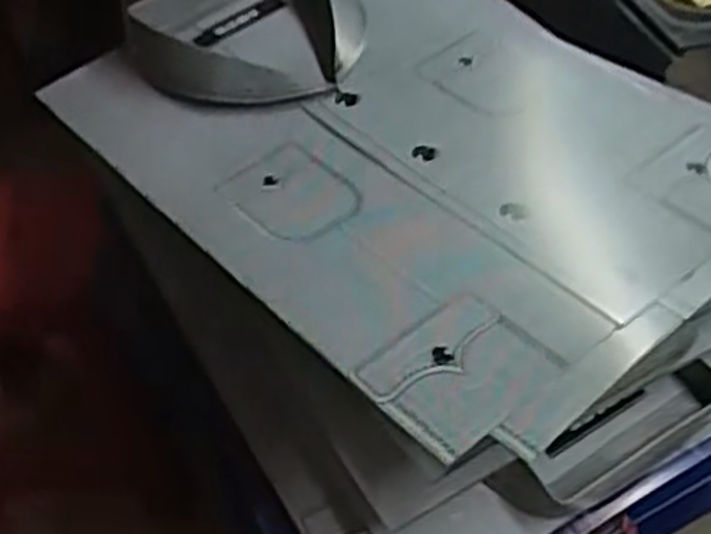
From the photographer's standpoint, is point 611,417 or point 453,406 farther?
point 611,417

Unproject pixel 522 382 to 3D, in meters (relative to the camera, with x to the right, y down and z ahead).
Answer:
(0.076, 0.053, 0.429)

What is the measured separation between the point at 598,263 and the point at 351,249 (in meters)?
0.127

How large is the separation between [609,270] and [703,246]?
60mm

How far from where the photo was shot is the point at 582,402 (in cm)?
41.7

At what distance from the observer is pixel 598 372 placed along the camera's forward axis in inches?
16.90

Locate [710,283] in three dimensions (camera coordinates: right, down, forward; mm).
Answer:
(178, 8, 471)

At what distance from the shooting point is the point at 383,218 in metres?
0.513

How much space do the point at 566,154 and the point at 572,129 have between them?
21 millimetres

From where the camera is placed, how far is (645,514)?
1.747ft

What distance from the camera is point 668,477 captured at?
510mm

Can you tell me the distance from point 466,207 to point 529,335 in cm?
9.2

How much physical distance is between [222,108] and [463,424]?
10.93 inches

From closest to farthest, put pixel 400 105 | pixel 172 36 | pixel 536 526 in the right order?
pixel 536 526
pixel 400 105
pixel 172 36

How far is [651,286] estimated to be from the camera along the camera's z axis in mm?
466

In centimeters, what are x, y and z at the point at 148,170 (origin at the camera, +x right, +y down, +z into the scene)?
(-12.8, -6.0, 57.5)

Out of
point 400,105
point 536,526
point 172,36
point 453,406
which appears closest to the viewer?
point 453,406

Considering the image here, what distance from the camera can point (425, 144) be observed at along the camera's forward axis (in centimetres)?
55.4

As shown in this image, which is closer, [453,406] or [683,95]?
[453,406]

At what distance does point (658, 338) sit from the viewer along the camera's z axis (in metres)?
0.450

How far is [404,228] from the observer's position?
0.503 meters

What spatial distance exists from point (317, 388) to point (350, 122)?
0.175 m

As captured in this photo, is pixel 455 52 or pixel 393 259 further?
pixel 455 52
